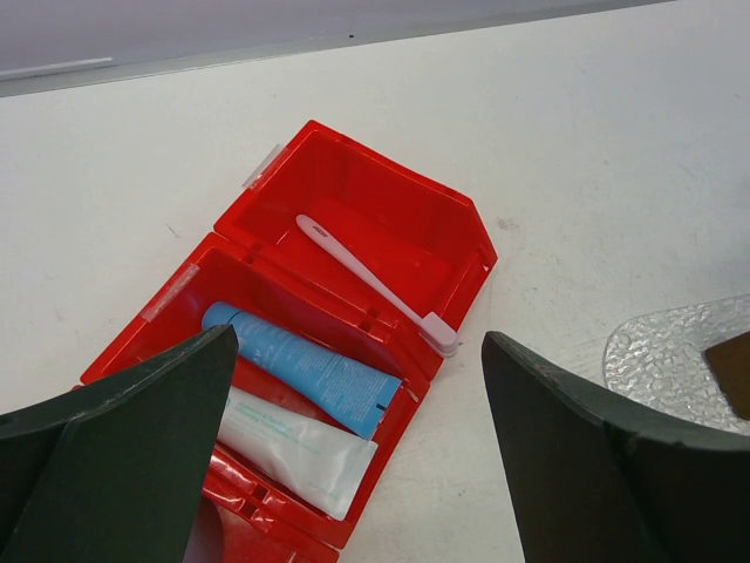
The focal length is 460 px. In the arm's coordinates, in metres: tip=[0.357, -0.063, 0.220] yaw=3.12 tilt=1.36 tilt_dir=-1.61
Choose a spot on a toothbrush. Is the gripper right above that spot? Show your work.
Toothbrush: pixel (436, 331)
Going straight down, the gripper lands at: (345, 428)
Gap right in the picture ≈ 0.055 m
Gap up in the picture ≈ 0.057 m
Picture right, in the arm's axes = (cos(yaw), sin(yaw)) = (cos(3.12), sin(3.12)) = (-1.000, 0.022)
Picture up, in the arm's axes = (-sin(yaw), cos(yaw)) = (-0.022, -1.000)
Move = gap right × picture right + gap up × picture up = 0.055 × (-1.000, 0.022) + 0.057 × (-0.022, -1.000) = (-0.056, -0.056) m
New position = tip + move = (0.357, -0.063) + (-0.056, -0.056) = (0.301, -0.119) m
Distance to move = √((-0.056)² + (-0.056)²) = 0.079 m
Lined up (within 0.02 m)? 0.079 ≥ 0.02, so no
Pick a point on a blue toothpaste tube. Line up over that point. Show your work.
Blue toothpaste tube: pixel (353, 392)
Going straight down, the gripper lands at: (345, 428)
Gap right in the picture ≈ 0.005 m
Gap up in the picture ≈ 0.023 m
Picture right, in the arm's axes = (cos(yaw), sin(yaw)) = (cos(3.12), sin(3.12)) = (-1.000, 0.022)
Picture up, in the arm's axes = (-sin(yaw), cos(yaw)) = (-0.022, -1.000)
Move = gap right × picture right + gap up × picture up = 0.005 × (-1.000, 0.022) + 0.023 × (-0.022, -1.000) = (-0.006, -0.023) m
New position = tip + move = (0.357, -0.063) + (-0.006, -0.023) = (0.351, -0.086) m
Distance to move = √((-0.006)² + (-0.023)²) = 0.024 m
Lined up to begin with (within 0.02 m)? 0.024 ≥ 0.02, so no
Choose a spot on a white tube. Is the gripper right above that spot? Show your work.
White tube: pixel (311, 456)
Going straight down, the gripper lands at: (345, 428)
Gap right in the picture ≈ -0.020 m
Gap up in the picture ≈ -0.017 m
Picture right, in the arm's axes = (cos(yaw), sin(yaw)) = (cos(3.12), sin(3.12)) = (-1.000, 0.022)
Picture up, in the arm's axes = (-sin(yaw), cos(yaw)) = (-0.022, -1.000)
Move = gap right × picture right + gap up × picture up = -0.020 × (-1.000, 0.022) + (-0.017) × (-0.022, -1.000) = (0.020, 0.017) m
New position = tip + move = (0.357, -0.063) + (0.020, 0.017) = (0.377, -0.046) m
Distance to move = √(0.020² + 0.017²) = 0.026 m
Lined up (within 0.02 m)? 0.026 ≥ 0.02, so no
